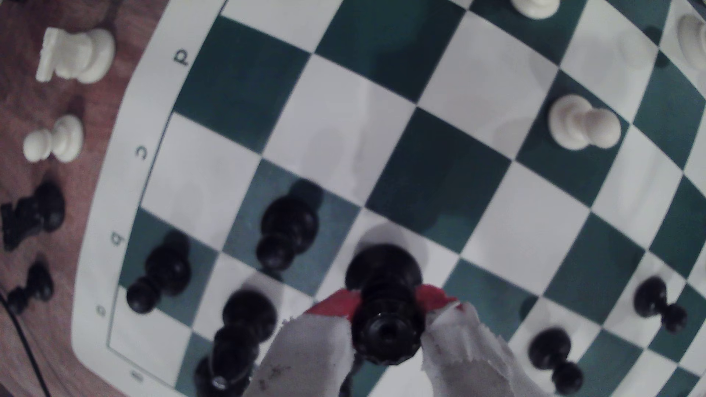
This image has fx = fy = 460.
[request] quick q: pixel (x=138, y=110) under 20 centimetres from the cam?
[reply] yep
[request] depth of pixel (x=276, y=28)
Answer in centimetres.
[reply] 14.3 centimetres
[request] I'd like to know the distance between pixel (x=276, y=28) and pixel (x=628, y=206). Answer in centimetres.
[reply] 15.2 centimetres
